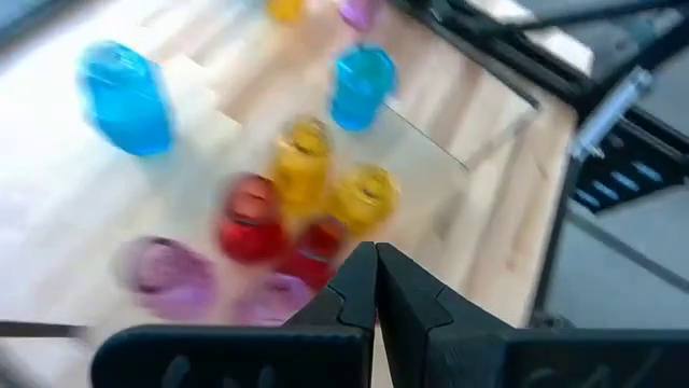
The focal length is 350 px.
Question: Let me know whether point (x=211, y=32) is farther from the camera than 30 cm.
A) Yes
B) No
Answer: A)

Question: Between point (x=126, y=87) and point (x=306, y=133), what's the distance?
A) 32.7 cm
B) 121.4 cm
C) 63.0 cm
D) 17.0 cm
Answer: D)

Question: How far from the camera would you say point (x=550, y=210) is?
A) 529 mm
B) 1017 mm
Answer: A)

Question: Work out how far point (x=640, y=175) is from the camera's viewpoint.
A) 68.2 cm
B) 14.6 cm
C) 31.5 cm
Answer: A)

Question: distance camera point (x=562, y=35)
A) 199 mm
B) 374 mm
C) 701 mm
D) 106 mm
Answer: C)

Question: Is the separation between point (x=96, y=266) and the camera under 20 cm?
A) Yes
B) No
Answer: B)

